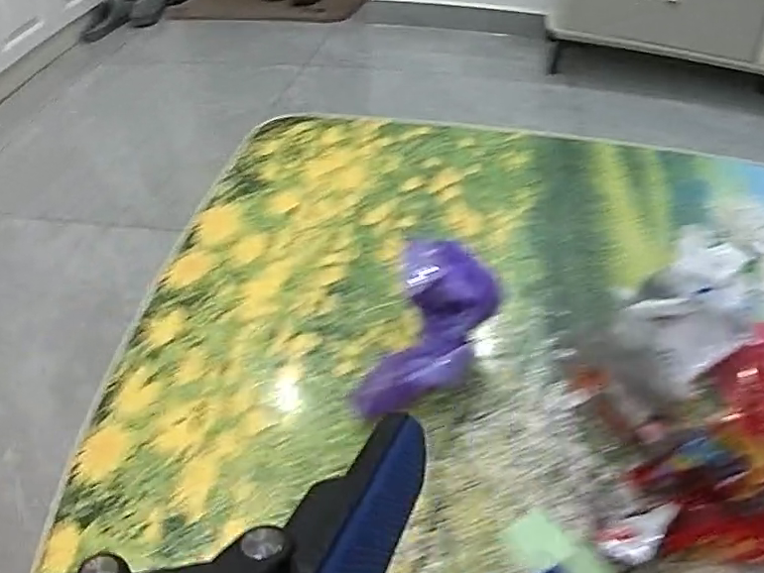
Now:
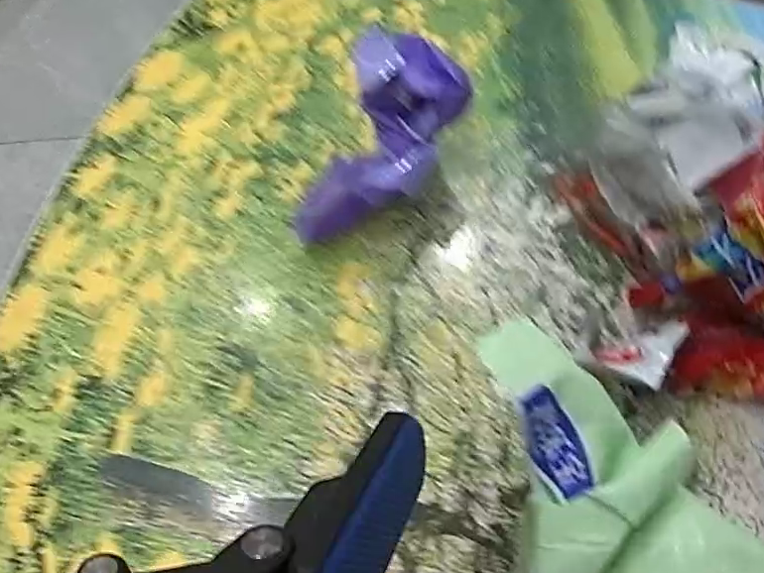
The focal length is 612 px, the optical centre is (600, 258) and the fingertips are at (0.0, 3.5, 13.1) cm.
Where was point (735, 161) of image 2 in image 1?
[727, 353]
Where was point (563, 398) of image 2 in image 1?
[570, 571]
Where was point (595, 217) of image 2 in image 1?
[605, 406]
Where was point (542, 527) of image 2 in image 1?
out of view
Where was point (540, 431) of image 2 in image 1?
out of view
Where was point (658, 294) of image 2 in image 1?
[653, 478]
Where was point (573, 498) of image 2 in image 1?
out of view
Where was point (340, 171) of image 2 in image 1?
[389, 361]
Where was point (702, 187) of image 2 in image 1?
[698, 377]
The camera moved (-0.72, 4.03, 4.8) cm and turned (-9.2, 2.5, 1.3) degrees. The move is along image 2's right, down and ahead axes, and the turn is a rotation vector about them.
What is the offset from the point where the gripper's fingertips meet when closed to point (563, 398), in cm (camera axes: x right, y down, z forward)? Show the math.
Match in image 1: (570, 571)
Lens distortion: too large to triangulate
Estimated depth ≈ 15.6 cm
Right of the camera = (x - centre x) × depth / focal length = (563 - 600) × 15.6 / 612 = -0.9 cm
Down from the camera = (y - centre y) × depth / focal length = (398 - 258) × 15.6 / 612 = 3.6 cm
From the fingertips = (right, down, depth) - fingertips = (-0.9, 3.6, 15.6) - (0.0, 3.5, 13.1) = (-0.9, 0.1, 2.5) cm
Would closing now pinch that exact spot? no
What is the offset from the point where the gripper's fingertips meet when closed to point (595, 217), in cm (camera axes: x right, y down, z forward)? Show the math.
Match in image 1: (605, 406)
Lens distortion: small
With the camera's turn undone = (605, 406) rotated by (9.2, -2.5, -1.3) degrees = (581, 305)
Disparity in y = 305 - 217 = 88 px
Pixels from centre = 305 - 258 = 47 px
Depth = (focal length × move down - pixels from centre × move ahead) / disparity = (612 × 4.03 - 47 × 4.8) / 88 = (2466.36 - 225.6) / 88 = 2240.76 / 88 = 25.5 cm
Right of the camera = (x - centre x) × depth / focal length = (595 - 600) × 25.5 / 612 = -0.2 cm
Down from the camera = (y - centre y) × depth / focal length = (217 - 258) × 25.5 / 612 = -1.7 cm
From the fingertips = (right, down, depth) - fingertips = (-0.2, -1.7, 25.5) - (0.0, 3.5, 13.1) = (-0.2, -5.2, 12.4) cm
Would closing now pinch that exact spot? no
